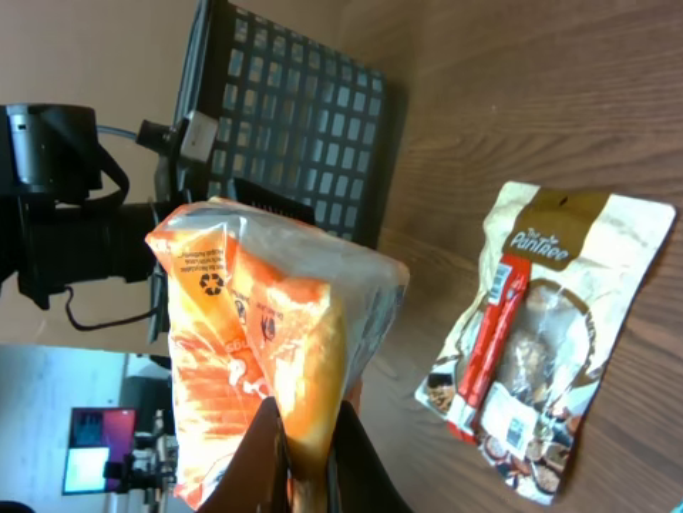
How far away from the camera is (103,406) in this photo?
317.6 cm

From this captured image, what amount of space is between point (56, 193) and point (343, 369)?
0.30m

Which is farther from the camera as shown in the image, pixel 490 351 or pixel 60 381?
pixel 60 381

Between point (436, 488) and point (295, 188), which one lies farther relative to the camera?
point (295, 188)

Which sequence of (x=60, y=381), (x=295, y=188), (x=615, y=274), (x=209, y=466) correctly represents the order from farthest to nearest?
1. (x=60, y=381)
2. (x=295, y=188)
3. (x=615, y=274)
4. (x=209, y=466)

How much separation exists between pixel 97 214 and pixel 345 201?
32.9 cm

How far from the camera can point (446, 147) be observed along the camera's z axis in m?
0.53

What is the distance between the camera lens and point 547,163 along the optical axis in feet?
1.30

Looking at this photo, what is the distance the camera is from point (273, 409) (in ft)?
0.28

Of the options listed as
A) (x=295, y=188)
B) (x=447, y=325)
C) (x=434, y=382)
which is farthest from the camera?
(x=295, y=188)

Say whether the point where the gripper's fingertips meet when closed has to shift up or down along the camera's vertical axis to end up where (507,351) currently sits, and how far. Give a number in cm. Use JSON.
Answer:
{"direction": "down", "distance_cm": 4.0}

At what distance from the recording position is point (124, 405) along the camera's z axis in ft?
10.48

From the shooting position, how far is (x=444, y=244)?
0.51 metres

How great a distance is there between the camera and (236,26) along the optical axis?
500mm

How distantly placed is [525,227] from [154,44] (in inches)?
30.46

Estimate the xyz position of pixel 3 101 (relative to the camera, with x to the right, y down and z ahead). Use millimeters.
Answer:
(-589, -269, 763)

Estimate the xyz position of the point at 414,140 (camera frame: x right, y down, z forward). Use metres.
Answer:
(0.092, -0.148, 0.593)

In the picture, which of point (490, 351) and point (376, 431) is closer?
point (490, 351)

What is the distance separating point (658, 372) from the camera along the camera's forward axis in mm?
297

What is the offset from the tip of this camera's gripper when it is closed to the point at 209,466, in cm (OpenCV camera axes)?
(-2.7, 1.8, 2.0)

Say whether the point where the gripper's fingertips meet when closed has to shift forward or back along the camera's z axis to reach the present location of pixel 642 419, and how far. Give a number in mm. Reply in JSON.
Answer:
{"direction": "forward", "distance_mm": 207}

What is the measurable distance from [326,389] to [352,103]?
54.5 cm

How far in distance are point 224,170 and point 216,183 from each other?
17mm

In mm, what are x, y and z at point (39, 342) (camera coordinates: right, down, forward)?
(-585, 167, 856)

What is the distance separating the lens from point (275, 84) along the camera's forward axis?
53.0 centimetres

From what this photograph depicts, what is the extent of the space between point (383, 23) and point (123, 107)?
500 millimetres

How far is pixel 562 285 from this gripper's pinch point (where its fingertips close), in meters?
0.29
